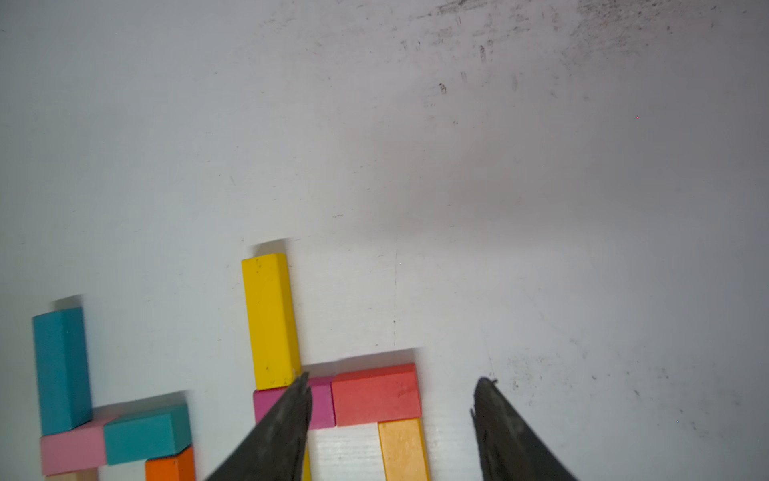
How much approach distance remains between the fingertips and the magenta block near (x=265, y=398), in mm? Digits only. 65
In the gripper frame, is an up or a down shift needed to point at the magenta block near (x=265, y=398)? down
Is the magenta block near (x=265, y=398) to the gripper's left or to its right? left
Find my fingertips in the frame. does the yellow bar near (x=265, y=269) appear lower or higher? higher
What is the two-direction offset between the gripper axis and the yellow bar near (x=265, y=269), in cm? 9.5 left, 2.2 down
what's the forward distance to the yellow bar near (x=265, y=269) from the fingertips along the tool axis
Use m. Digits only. 0.110
